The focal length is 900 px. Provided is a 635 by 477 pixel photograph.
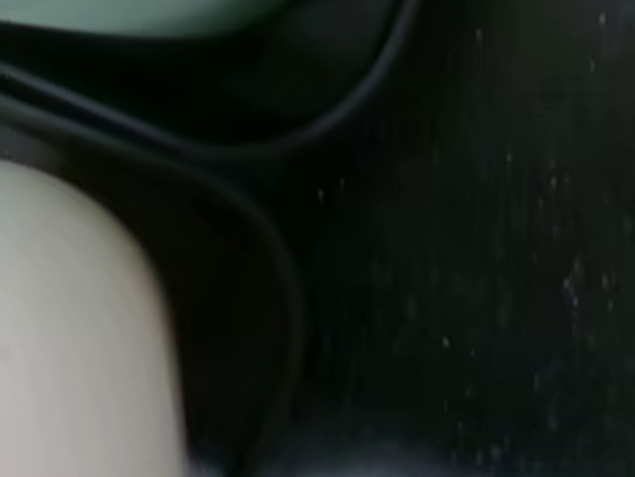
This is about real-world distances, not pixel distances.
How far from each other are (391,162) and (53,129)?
0.191 ft

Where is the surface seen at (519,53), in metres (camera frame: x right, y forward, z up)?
(0.030, 0.148, 0.028)

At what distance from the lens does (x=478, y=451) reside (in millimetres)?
151

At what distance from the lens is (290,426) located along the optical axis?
0.155 m

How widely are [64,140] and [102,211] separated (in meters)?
0.021

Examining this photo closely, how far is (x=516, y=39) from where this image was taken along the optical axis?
0.148m

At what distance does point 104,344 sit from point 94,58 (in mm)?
71

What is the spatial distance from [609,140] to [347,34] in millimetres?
44

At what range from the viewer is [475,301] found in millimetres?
150

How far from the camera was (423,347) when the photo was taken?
152 mm

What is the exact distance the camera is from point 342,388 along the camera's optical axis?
0.505 feet

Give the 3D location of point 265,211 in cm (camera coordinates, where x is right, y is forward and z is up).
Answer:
(-0.9, 15.1, 0.4)

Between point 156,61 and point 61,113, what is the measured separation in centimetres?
1.9

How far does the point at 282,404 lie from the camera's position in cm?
15.4

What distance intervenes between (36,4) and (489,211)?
8.5cm

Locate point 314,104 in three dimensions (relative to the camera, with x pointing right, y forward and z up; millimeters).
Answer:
(-1, 150, 22)

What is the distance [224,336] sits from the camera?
0.154 meters

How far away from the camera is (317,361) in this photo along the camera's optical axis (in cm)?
15.4
